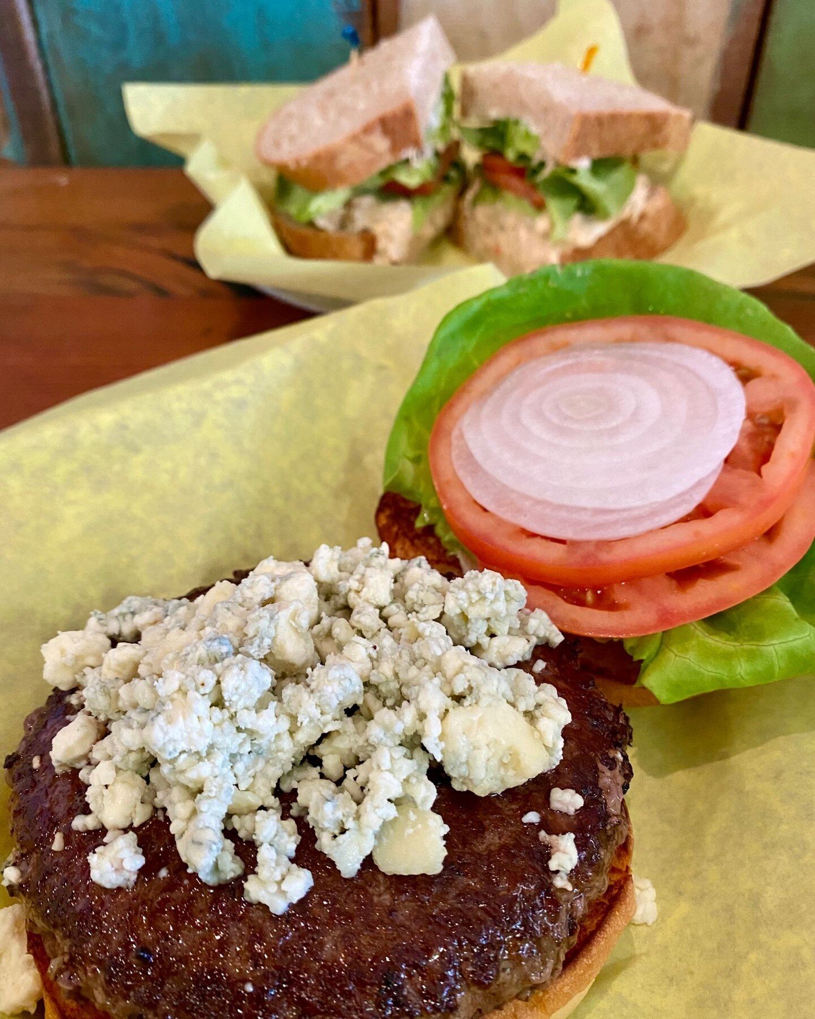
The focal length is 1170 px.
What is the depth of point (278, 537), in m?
0.318
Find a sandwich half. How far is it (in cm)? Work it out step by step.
Location: (369, 155)
Edge pixels: (316, 257), (436, 20)
Size in pixels = sqrt((436 - 316)**2 + (257 - 20)**2) = 266 px
Actual size ~ 9.5 cm
Distance from the camera = focal length * actual size / size in pixels = 1170 * 9.5 / 266 = 41.8 cm
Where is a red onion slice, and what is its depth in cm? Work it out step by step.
Location: (600, 438)
Edge pixels: (458, 471), (743, 407)
Size in pixels = sqrt((743 - 458)**2 + (471 - 407)**2) = 292 px
Actual size ~ 7.1 cm
Distance from the camera = focal length * actual size / size in pixels = 1170 * 7.1 / 292 = 28.4 cm
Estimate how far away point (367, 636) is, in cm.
24.5
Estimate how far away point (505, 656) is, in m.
0.245
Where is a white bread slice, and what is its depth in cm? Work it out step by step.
Location: (575, 109)
Edge pixels: (460, 86), (689, 136)
Size in pixels = sqrt((689 - 460)**2 + (136 - 86)**2) = 234 px
Actual size ~ 8.1 cm
Distance from the camera = focal length * actual size / size in pixels = 1170 * 8.1 / 234 = 40.5 cm
